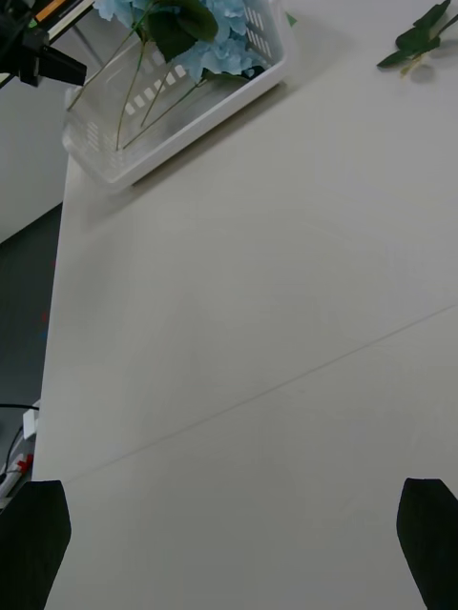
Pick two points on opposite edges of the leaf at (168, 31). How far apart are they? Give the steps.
Physical span ~ 4.6 cm
Opposite edges: (154, 41), (179, 25)
Span in the image = sqrt((179 - 154)**2 + (41 - 25)**2) = 30 px
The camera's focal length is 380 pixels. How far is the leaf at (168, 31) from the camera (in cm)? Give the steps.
Distance = focal length * physical span / span in the image = 380 * 4.6 / 30 = 58.3 cm
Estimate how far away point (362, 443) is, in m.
0.266
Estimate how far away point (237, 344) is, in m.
0.364
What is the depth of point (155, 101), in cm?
75.6
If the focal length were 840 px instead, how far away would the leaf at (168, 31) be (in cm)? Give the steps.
Distance = focal length * physical span / span in the image = 840 * 4.6 / 30 = 128.8 cm
